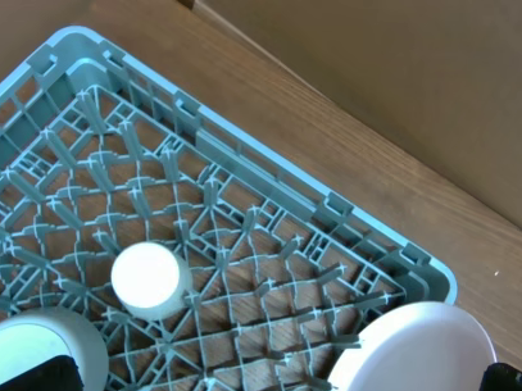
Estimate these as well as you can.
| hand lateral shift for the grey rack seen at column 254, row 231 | 3cm to the left |
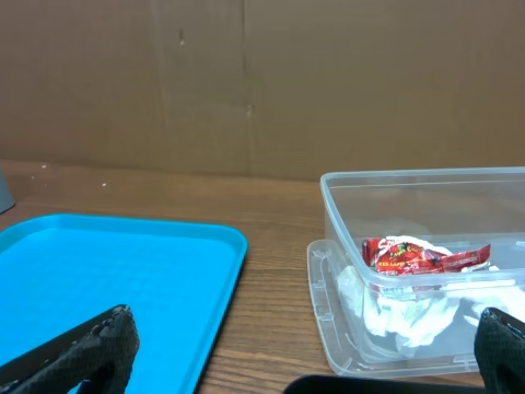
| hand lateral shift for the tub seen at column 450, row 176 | 17cm to the right |
